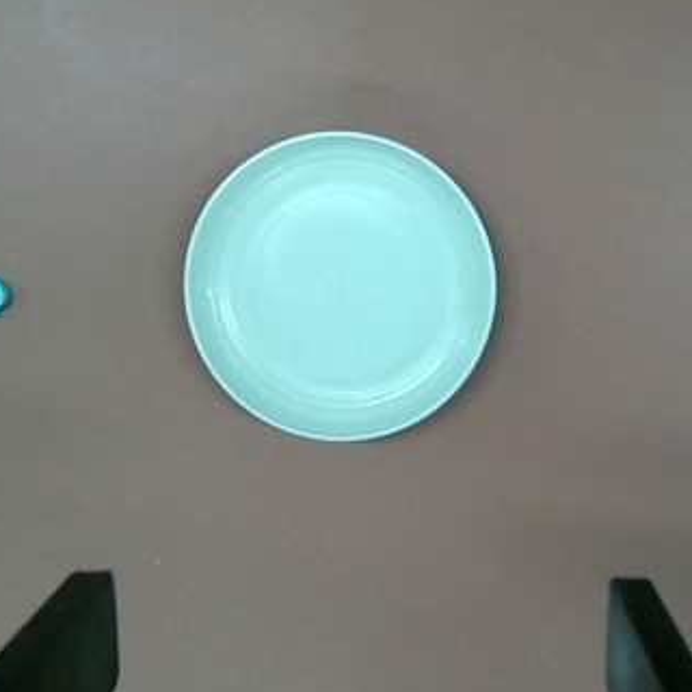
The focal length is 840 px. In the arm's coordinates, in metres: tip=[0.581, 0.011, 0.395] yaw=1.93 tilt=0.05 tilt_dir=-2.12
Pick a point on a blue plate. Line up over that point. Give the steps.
Blue plate: at (340, 271)
Going straight down, the gripper lands at: (423, 338)
Offset right in the picture ≈ -0.054 m
Offset up in the picture ≈ 0.045 m
Picture right, in the arm's axes = (cos(yaw), sin(yaw)) = (cos(1.93), sin(1.93)) = (-0.352, 0.936)
Picture up, in the arm's axes = (-sin(yaw), cos(yaw)) = (-0.936, -0.352)
Move = offset right × picture right + offset up × picture up = -0.054 × (-0.352, 0.936) + 0.045 × (-0.936, -0.352) = (-0.023, -0.066) m
Goal = tip + move = (0.581, 0.011) + (-0.023, -0.066) = (0.558, -0.055) m
Distance to move = √((-0.023)² + (-0.066)²) = 0.070 m
Lined up before the move (within 0.02 m)? 0.070 ≥ 0.02, so no
